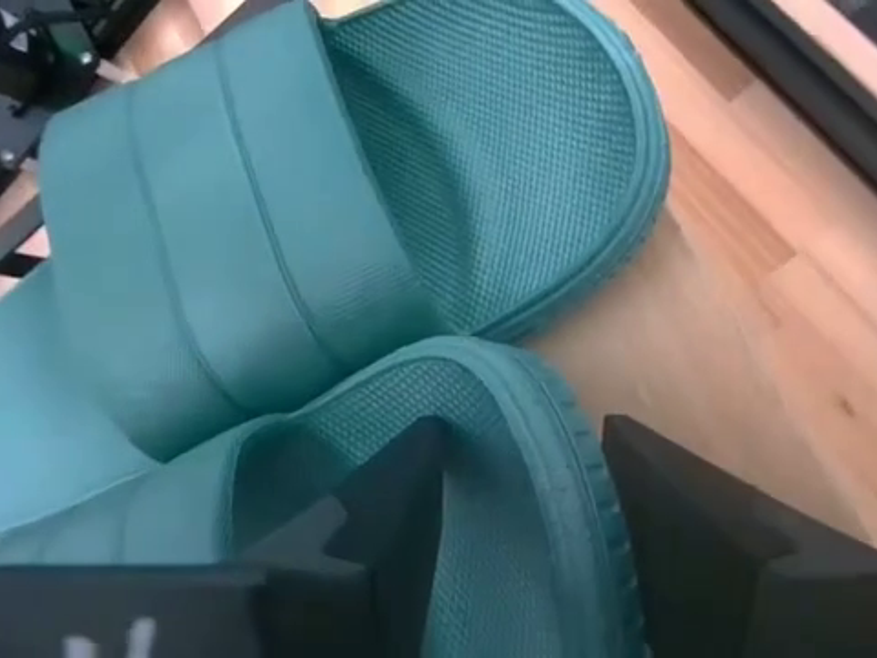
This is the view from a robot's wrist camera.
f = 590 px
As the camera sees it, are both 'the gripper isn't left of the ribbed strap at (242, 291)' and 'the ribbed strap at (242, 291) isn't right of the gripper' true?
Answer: yes
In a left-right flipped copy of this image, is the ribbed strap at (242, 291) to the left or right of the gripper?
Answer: right
